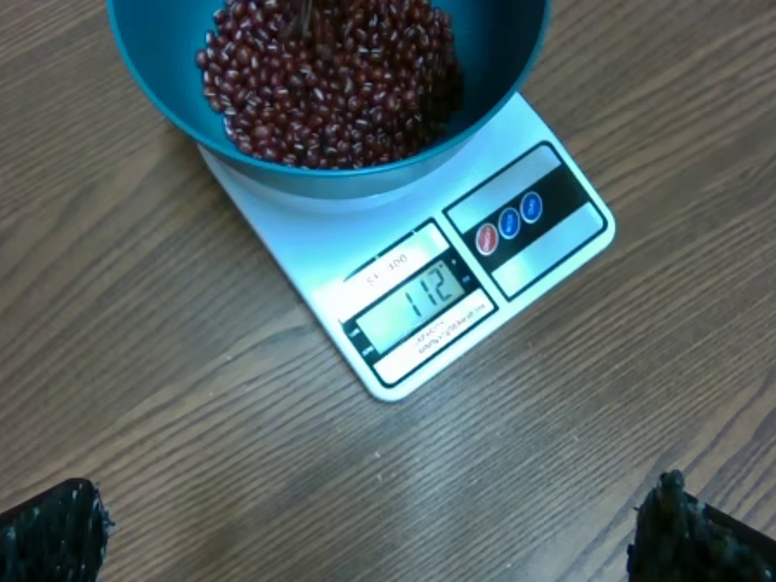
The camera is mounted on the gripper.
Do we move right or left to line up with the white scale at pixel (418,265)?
right
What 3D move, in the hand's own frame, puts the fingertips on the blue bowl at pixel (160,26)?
Left: 92 mm, up: 78 mm, forward: 192 mm
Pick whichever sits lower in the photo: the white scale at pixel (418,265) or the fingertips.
The fingertips
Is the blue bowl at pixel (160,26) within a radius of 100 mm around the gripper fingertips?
No
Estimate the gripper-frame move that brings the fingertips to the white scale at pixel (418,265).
Right: 18 mm, down: 27 mm, forward: 185 mm
